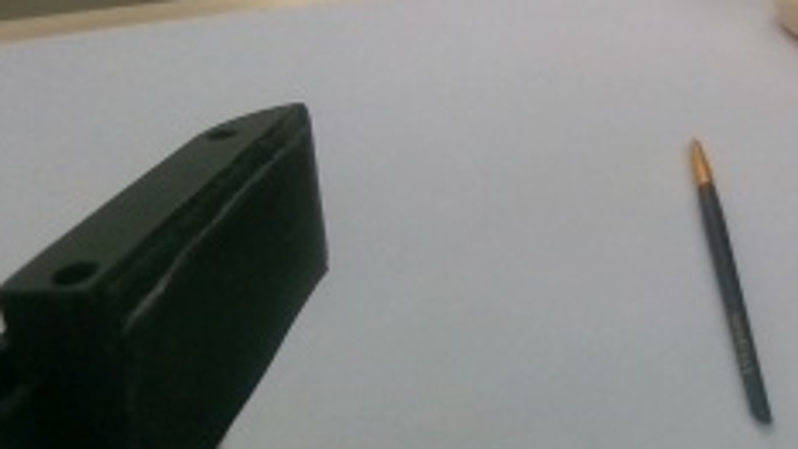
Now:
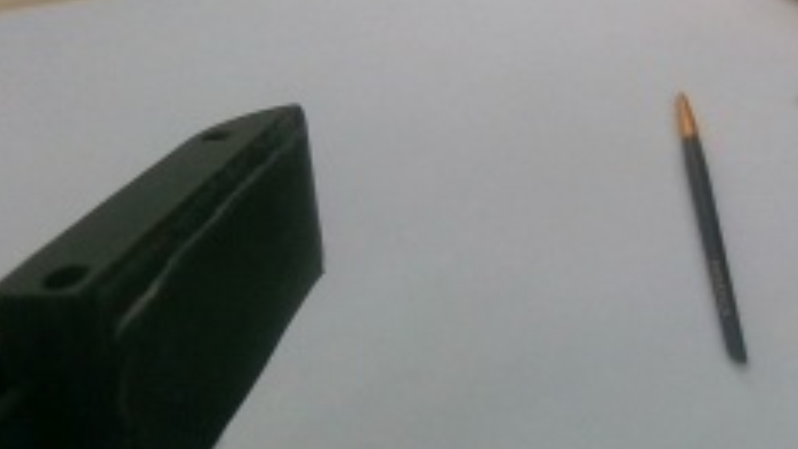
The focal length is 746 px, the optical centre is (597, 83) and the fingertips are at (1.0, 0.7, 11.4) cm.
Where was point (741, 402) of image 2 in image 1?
out of view
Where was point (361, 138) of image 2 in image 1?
[368, 175]
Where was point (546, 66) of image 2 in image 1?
[556, 108]
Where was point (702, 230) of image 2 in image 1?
[719, 280]
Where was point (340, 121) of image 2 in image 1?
[347, 155]
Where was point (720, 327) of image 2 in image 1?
[743, 384]
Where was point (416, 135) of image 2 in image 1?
[424, 173]
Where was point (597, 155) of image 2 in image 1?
[610, 201]
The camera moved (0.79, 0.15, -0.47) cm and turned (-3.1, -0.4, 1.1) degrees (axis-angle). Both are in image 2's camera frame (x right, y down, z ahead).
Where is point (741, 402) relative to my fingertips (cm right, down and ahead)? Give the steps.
Match in image 1: out of view, so can't triangulate
Depth ≈ 20.5 cm
Right of the camera = (x - centre x) · depth / focal length = (741 - 597) · 20.5 / 746 = 4.0 cm
Down from the camera = (y - centre y) · depth / focal length = (402 - 83) · 20.5 / 746 = 8.8 cm
Offset = (right, down, depth) - fingertips = (4.0, 8.8, 20.5) - (1.0, 0.7, 11.4) = (3.0, 8.1, 9.1) cm
Between the fingers? no
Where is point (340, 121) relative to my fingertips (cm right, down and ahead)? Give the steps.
Match in image 1: (347, 155)
Lens distortion: small
Corrected for the turn = (347, 155) rotated by (3.1, 0.4, -1.1) degrees = (355, 119)
Shift in x = 355 - 340 = 15 px
Pixels from centre = 355 - 597 = -242 px
Depth = (focal length · move right - pixels from centre · move ahead) / shift = (746 · 0.79 - (-242) · (-0.47)) / 15 = (589.34 - 113.74) / 15 = 475.6 / 15 = 31.7 cm
Right of the camera = (x - centre x) · depth / focal length = (340 - 597) · 31.7 / 746 = -10.9 cm
Down from the camera = (y - centre y) · depth / focal length = (121 - 83) · 31.7 / 746 = 1.6 cm
Offset = (right, down, depth) - fingertips = (-10.9, 1.6, 31.7) - (1.0, 0.7, 11.4) = (-11.9, 0.9, 20.3) cm
Between the fingers? no
